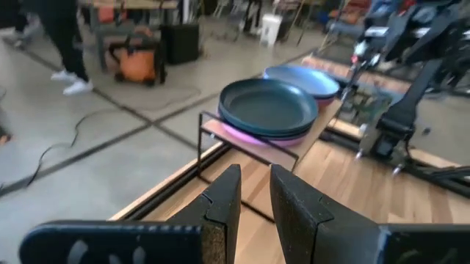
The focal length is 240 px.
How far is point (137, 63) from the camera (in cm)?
289.6
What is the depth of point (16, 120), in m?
2.037
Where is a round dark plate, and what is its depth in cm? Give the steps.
Pixel: (266, 106)
Endpoints: (220, 102), (317, 112)
Span in pixels = sqrt((317 - 220)^2 + (112 - 102)^2) = 98 px
Actual span: about 19.1 cm
Depth = focal length * actual span / span in pixels = 240 * 19.1 / 98 = 46.8 cm
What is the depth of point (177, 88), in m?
3.113
